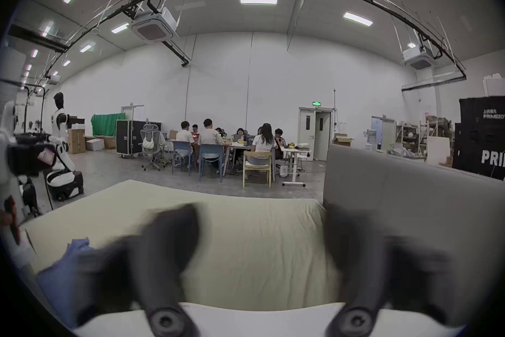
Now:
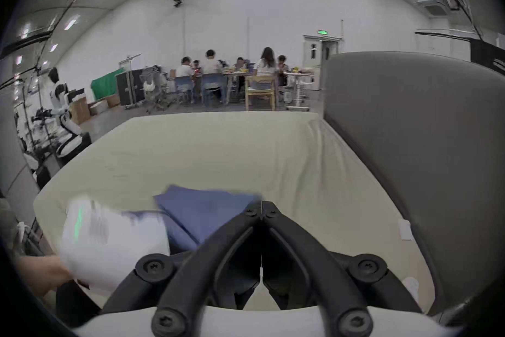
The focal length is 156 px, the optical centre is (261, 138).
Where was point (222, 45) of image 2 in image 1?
[221, 112]
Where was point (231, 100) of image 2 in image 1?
[228, 170]
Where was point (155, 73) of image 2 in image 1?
[155, 132]
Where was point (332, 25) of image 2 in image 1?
[325, 96]
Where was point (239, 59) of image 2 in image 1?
[239, 130]
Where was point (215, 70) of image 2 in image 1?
[214, 140]
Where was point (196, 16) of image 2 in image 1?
[201, 80]
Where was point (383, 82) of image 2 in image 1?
[384, 186]
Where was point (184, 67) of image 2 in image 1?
[184, 132]
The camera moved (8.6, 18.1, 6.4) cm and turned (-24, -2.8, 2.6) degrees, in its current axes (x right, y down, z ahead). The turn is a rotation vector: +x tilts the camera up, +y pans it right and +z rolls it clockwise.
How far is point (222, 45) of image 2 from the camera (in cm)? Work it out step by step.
Same point in image 1: (221, 112)
Lens distortion: too large to triangulate
Depth ≈ 510.7 cm
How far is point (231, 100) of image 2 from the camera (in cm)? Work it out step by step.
Same point in image 1: (228, 170)
Lens distortion: small
With the camera's turn undone = (228, 170) rotated by (24, 2.8, -2.6) degrees = (236, 105)
Shift in x = 236 − 231 = 5 px, too small to triangulate
Depth ≈ 404.1 cm
